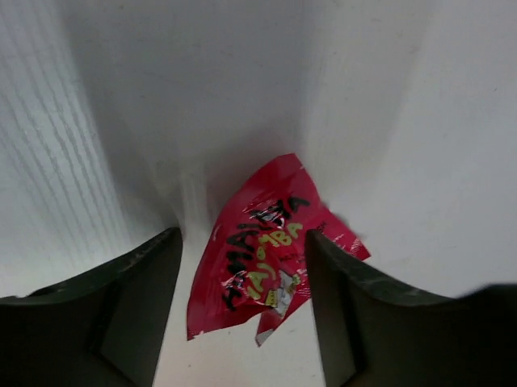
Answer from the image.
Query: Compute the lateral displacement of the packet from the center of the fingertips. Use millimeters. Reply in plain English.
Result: In the left-right direction, the packet is displaced from the claw by 6 mm to the right.
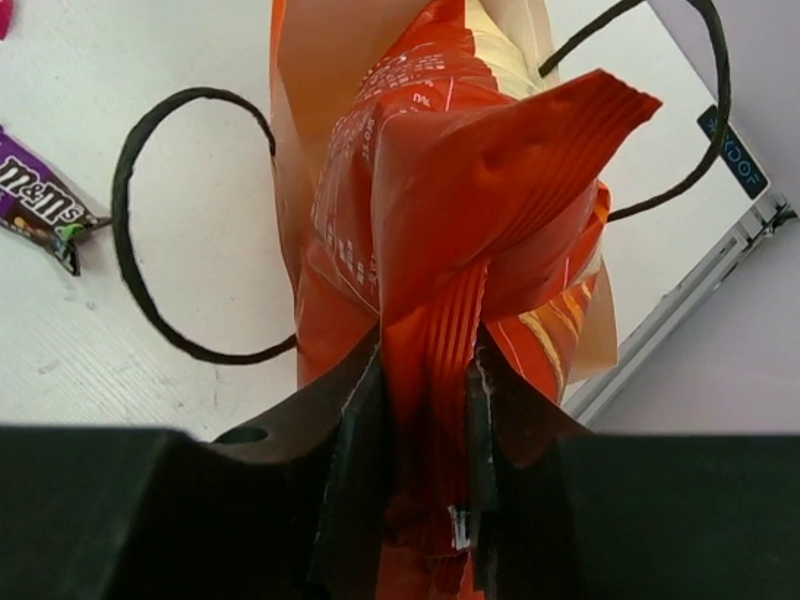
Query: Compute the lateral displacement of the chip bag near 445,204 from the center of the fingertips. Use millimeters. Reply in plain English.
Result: In the left-right direction, the chip bag near 445,204 is displaced from the claw by 4 mm to the right.
